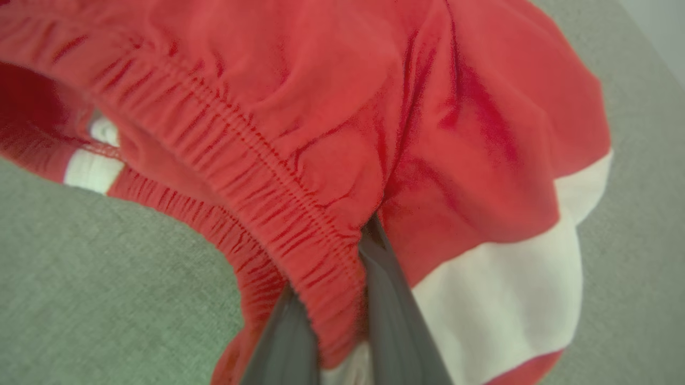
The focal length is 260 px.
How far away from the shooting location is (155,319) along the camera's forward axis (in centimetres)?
8.2

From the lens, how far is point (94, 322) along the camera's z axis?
8.5 centimetres

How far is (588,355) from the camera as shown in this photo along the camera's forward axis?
0.379 ft

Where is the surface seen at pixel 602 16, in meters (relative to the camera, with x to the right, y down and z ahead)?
(0.159, -0.115, 0.147)

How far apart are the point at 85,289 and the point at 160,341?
3.2 cm

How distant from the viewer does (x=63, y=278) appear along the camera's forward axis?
0.084 metres

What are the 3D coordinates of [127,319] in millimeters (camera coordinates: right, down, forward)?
(-73, 39, 84)

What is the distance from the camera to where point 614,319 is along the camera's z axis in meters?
0.120

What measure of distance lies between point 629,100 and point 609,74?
19 millimetres

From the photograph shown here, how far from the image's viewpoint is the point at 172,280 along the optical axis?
0.266ft

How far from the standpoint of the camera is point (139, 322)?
8.3 cm

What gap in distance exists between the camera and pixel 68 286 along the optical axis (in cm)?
8.4

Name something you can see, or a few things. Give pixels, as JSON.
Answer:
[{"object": "garment", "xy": [321, 80]}]

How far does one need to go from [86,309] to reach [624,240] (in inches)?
9.32
